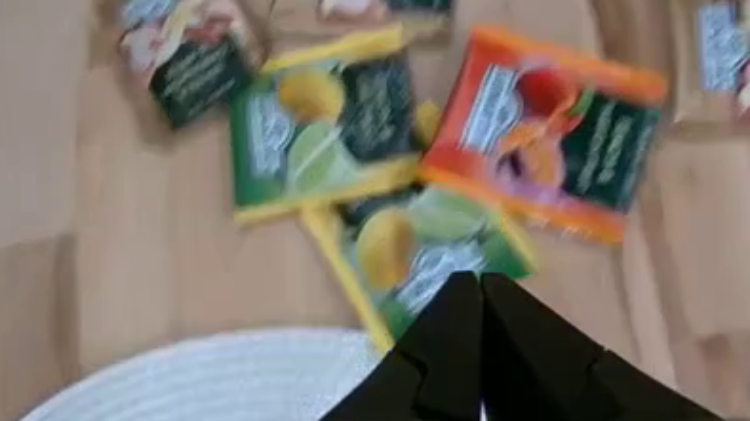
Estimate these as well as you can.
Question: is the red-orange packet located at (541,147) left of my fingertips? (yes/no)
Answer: no

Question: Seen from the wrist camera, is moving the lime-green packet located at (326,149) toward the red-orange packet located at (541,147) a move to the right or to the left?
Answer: right

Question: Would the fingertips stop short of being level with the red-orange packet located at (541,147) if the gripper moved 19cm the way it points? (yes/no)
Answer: no

